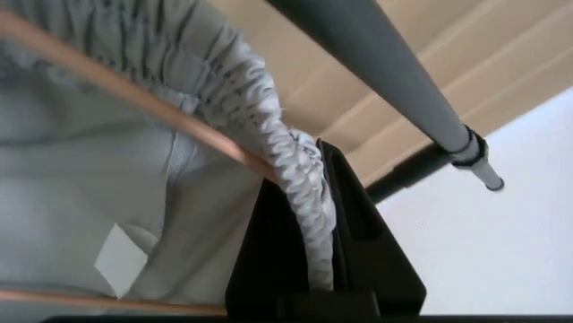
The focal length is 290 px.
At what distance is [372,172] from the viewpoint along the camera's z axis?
986 mm

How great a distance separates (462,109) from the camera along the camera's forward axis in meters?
0.799

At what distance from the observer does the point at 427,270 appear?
951 millimetres

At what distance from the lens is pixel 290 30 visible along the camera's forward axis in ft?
1.506

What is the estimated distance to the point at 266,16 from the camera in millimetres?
423
